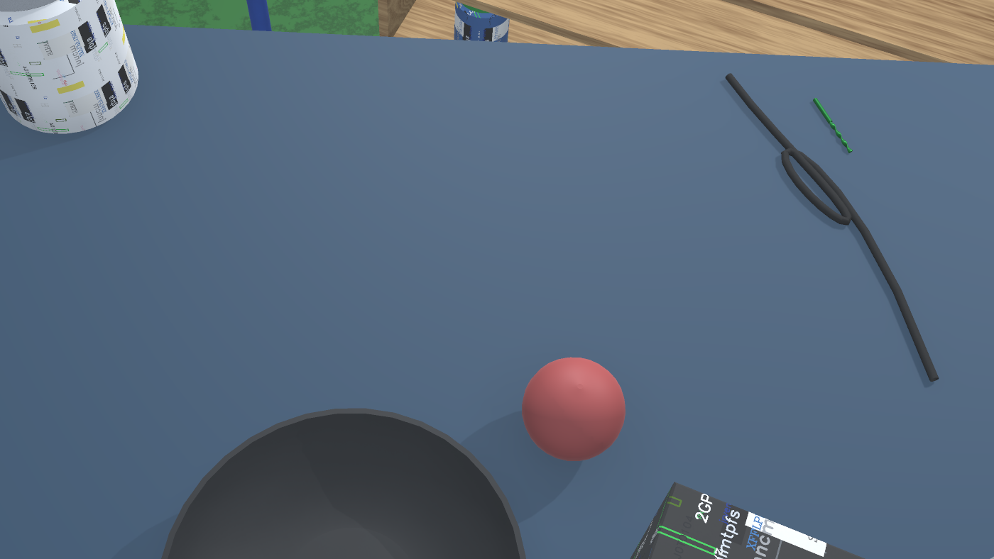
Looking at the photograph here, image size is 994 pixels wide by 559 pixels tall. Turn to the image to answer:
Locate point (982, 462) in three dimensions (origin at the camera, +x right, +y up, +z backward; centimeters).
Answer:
(28.1, -10.6, -60.2)

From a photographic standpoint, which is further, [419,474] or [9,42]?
[9,42]

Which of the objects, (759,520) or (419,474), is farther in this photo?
(419,474)

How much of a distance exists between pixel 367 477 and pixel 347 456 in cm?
1.6

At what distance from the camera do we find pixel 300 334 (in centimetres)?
61.9

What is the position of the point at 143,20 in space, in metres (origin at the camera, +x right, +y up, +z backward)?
(-0.575, 0.420, -1.694)

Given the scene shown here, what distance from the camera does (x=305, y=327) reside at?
621 millimetres

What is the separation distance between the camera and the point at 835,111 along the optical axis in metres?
0.737

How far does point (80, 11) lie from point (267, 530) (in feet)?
1.055

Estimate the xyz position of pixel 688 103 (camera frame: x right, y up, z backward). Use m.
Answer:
(0.134, 0.123, -0.732)

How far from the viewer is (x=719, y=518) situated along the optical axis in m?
0.358

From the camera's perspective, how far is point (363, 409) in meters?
0.552

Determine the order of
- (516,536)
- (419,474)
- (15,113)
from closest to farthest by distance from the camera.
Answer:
(516,536) < (419,474) < (15,113)

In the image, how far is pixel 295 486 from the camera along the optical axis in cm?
55.6

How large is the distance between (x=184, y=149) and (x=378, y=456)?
26.1 cm

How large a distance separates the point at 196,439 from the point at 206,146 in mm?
208

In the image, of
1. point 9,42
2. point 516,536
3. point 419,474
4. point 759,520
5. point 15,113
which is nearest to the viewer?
point 759,520

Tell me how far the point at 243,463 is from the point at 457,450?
0.111 meters

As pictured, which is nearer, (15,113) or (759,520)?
(759,520)

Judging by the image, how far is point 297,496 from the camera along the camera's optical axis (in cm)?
55.7

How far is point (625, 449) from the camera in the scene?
59.3 cm

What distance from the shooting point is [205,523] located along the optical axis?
529 millimetres

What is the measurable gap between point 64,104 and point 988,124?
626 millimetres
